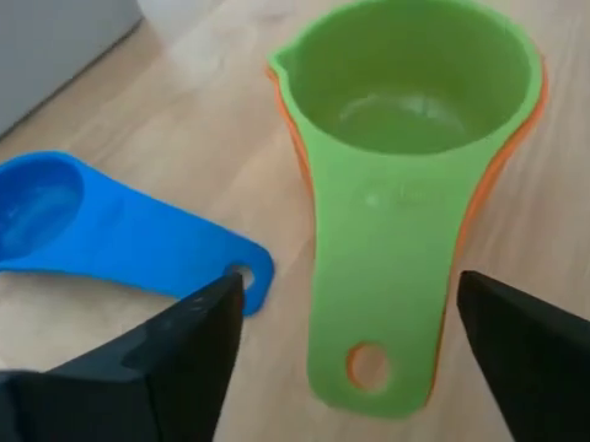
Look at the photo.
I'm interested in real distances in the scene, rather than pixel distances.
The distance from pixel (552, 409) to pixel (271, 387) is 87 mm.
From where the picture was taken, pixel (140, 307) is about 154 mm away.
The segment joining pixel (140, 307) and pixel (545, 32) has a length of 238 mm.
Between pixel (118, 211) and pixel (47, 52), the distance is 118 mm.
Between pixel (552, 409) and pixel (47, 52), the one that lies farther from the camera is pixel (47, 52).
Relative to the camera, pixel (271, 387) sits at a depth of 132 mm.
